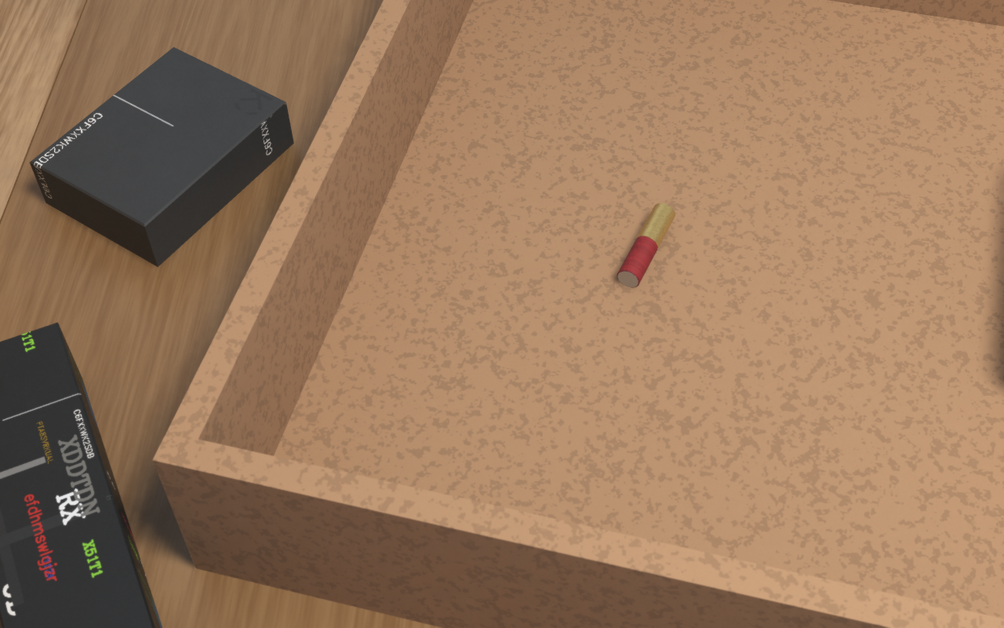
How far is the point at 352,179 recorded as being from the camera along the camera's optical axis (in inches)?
22.61

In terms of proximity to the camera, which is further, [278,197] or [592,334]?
[278,197]

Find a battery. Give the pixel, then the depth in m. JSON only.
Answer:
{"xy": [645, 245], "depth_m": 0.595}

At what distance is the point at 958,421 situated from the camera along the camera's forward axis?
0.547 meters

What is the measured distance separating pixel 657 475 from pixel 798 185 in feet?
0.567

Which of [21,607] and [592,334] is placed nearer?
[21,607]

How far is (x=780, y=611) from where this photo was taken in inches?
16.70

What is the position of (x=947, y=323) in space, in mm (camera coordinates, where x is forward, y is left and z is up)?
(578, -188, -4)

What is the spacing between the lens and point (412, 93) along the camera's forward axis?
0.640m

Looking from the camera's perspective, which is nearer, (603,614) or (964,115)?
(603,614)

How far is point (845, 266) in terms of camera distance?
0.599 metres

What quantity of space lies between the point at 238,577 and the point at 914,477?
26.2 cm

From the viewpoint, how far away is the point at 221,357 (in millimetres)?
484

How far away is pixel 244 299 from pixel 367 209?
117 mm

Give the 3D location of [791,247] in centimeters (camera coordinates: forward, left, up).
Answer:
(60.7, -12.8, 2.9)

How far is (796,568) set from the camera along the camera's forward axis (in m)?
0.508

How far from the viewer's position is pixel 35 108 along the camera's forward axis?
1.687 meters

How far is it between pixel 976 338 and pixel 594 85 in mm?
222
